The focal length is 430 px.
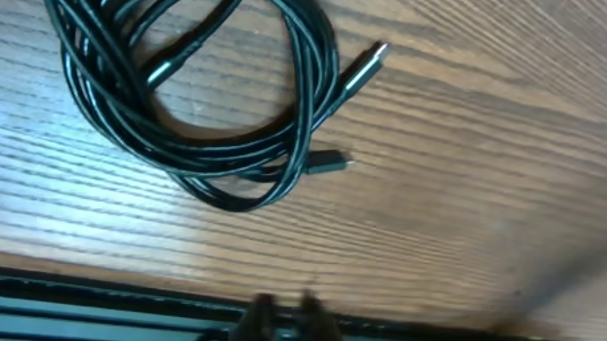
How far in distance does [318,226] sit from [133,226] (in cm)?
10.8

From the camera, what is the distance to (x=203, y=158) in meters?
0.209

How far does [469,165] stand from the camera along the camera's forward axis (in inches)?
10.72

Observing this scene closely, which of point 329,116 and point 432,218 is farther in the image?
point 432,218

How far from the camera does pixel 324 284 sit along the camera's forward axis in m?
0.302

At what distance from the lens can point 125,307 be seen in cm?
24.6

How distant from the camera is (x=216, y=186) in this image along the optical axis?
9.13 inches

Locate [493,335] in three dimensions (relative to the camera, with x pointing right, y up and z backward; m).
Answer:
(0.177, -0.153, -0.406)

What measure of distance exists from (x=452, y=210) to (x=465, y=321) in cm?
14.5

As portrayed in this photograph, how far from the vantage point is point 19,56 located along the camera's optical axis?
171mm

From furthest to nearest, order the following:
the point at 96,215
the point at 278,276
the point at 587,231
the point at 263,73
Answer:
the point at 587,231, the point at 278,276, the point at 96,215, the point at 263,73

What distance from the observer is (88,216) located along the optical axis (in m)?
0.222

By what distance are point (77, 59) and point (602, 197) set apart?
1.179 feet

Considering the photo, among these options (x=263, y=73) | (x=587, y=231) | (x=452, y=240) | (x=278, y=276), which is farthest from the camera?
(x=587, y=231)

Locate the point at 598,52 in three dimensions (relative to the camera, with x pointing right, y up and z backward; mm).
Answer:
(169, 68, -248)

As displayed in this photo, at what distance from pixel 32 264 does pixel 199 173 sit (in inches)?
4.41

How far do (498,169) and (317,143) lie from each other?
129mm

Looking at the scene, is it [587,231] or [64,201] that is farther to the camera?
[587,231]

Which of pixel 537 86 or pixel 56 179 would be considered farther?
pixel 537 86

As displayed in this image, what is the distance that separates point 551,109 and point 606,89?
0.037 metres

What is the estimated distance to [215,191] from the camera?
0.229 m

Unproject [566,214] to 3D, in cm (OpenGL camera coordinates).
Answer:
(19.8, -3.3, -32.9)

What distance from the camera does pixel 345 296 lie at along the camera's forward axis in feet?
1.038
